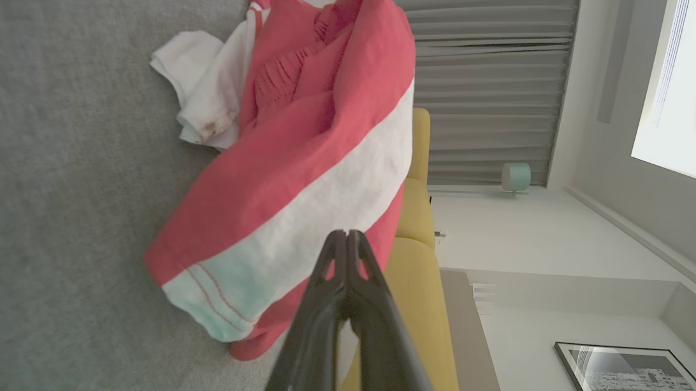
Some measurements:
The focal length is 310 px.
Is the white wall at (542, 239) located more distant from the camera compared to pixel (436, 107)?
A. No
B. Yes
A
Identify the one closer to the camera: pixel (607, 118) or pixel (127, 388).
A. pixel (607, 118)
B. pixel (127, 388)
B
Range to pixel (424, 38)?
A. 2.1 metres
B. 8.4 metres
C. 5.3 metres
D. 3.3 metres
D
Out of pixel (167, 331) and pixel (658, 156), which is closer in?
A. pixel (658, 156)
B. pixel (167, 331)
B
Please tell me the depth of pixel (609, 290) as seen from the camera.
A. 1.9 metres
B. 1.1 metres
A
